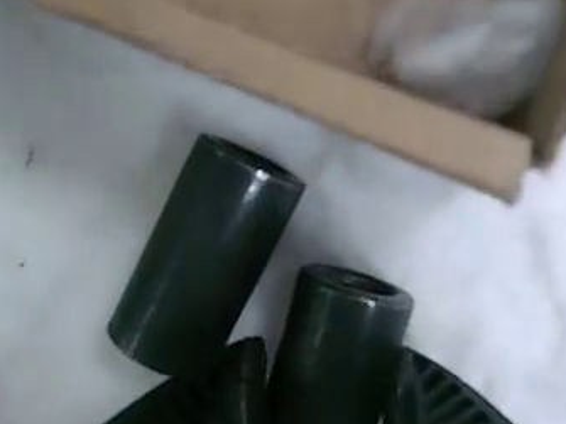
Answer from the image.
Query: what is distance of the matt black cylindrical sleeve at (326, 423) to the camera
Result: approx. 11.5 cm
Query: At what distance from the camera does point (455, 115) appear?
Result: approx. 8.5 cm
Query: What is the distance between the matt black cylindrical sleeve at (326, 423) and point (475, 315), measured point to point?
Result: approx. 3.5 cm
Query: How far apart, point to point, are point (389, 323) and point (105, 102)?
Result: approx. 6.3 cm
